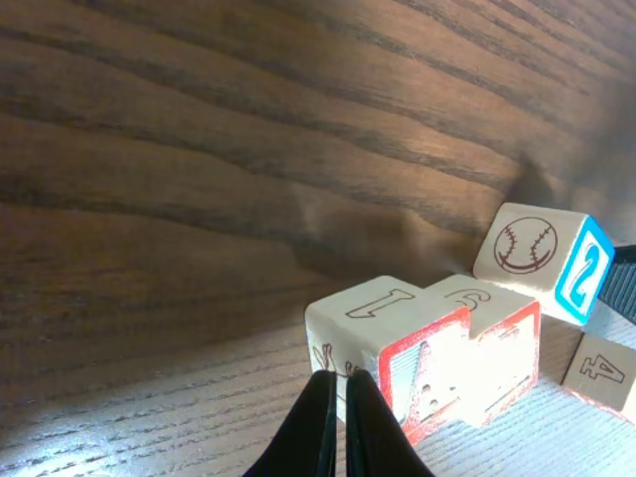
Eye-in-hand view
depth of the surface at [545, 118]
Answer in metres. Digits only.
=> 0.158
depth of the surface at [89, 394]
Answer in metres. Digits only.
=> 0.089
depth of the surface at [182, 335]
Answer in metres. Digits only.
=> 0.097
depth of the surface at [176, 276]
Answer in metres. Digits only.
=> 0.094
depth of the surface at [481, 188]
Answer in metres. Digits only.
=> 0.145
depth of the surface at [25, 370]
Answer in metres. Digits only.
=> 0.082
